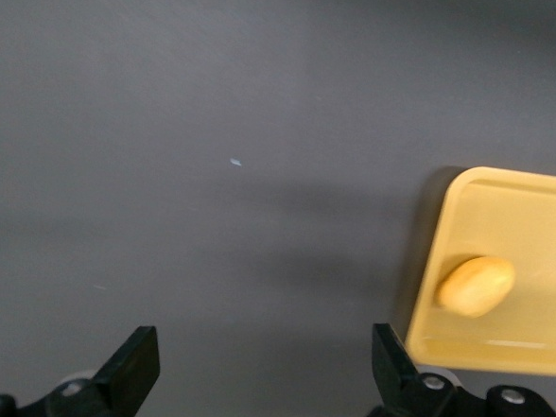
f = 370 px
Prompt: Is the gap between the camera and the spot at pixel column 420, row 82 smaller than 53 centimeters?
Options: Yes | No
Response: Yes

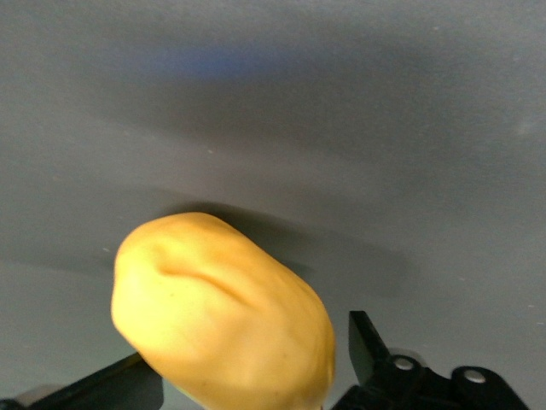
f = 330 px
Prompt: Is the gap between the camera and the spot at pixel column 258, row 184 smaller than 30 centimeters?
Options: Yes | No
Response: Yes

